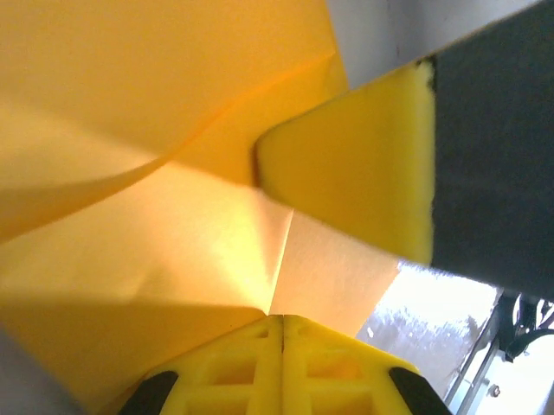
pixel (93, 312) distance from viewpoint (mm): 61
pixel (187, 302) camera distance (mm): 74
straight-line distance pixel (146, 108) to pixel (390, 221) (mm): 50
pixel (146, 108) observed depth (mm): 64
